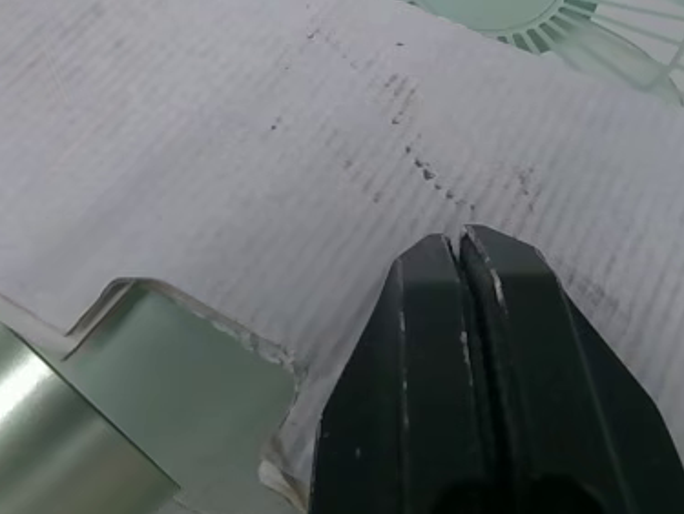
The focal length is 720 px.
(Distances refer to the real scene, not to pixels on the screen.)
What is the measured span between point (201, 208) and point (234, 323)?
0.019m

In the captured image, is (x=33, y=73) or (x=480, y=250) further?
(x=33, y=73)

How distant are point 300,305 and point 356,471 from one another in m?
0.037

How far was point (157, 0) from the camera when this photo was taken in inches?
5.00

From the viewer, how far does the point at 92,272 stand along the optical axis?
102mm

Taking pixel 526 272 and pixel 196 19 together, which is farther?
pixel 196 19

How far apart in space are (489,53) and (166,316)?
2.67 inches

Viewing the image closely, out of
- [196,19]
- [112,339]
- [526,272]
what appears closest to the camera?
[526,272]

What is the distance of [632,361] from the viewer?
0.087 metres

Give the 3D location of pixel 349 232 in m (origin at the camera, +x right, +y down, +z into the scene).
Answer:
(0.001, -0.004, 0.103)

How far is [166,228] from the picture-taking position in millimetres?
105

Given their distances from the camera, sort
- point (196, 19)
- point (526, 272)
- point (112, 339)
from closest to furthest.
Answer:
point (526, 272) → point (112, 339) → point (196, 19)

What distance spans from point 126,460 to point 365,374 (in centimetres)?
5.5

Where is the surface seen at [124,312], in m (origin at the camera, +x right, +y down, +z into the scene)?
(-0.030, 0.008, 0.104)

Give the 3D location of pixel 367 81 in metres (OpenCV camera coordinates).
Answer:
(0.004, -0.029, 0.117)

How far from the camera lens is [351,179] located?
0.353 feet

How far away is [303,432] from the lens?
9.0 cm

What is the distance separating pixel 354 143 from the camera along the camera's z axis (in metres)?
0.111

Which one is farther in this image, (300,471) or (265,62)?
(265,62)

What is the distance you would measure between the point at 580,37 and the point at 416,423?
3.61 inches

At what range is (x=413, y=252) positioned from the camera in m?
0.092

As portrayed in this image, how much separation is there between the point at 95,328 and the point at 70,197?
0.069 feet

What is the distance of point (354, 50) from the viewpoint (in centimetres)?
12.0
